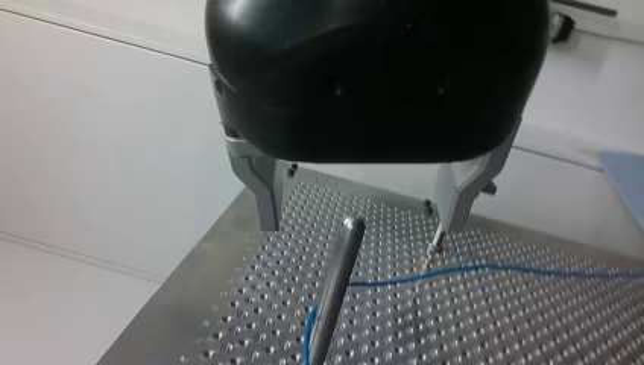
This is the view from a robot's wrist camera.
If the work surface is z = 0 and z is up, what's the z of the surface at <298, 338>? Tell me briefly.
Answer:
It's 0.0 cm up.
